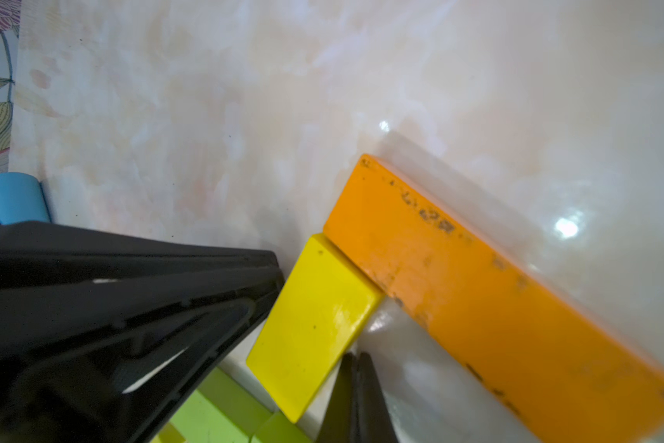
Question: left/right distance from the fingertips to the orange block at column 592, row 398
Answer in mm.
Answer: Right: 50 mm

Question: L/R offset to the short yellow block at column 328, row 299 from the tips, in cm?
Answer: Left: 1.1 cm

